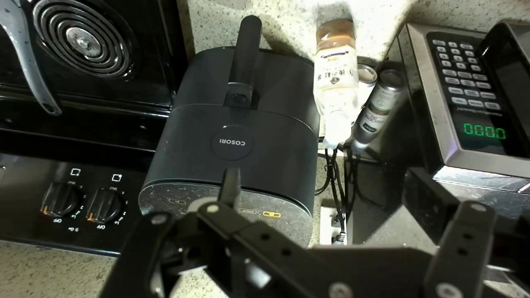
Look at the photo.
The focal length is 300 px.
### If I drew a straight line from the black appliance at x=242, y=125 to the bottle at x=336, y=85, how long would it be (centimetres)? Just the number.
14

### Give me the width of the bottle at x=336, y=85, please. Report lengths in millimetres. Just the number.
58

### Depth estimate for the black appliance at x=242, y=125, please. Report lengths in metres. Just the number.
0.43

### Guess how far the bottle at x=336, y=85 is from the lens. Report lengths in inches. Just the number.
15

